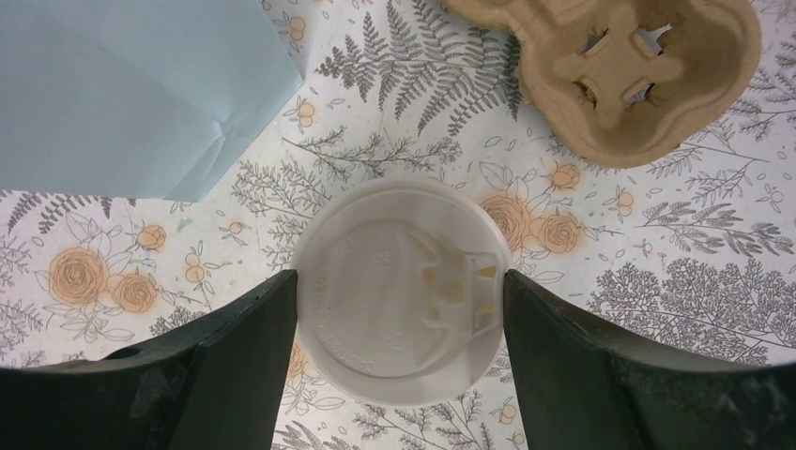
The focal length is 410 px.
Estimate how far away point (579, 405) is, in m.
0.076
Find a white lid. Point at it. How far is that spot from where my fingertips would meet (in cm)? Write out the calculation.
Where the fingertips would meet: at (399, 279), depth: about 14.9 cm
White lid: at (402, 257), depth: about 13.9 cm
Forward = object depth - fingertip depth = 13.9 - 14.9 = -1.0 cm
Right of the fingertips: about 0.1 cm
Down from the fingertips: about -0.9 cm
Total distance = sqrt(forward^2 + right^2 + down^2) = sqrt((-1.0)^2 + 0.1^2 + (-0.9)^2) = 1.3 cm
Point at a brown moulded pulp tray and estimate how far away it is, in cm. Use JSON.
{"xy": [625, 96], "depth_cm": 25.7}
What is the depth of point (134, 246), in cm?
27.5
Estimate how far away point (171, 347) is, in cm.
7.9
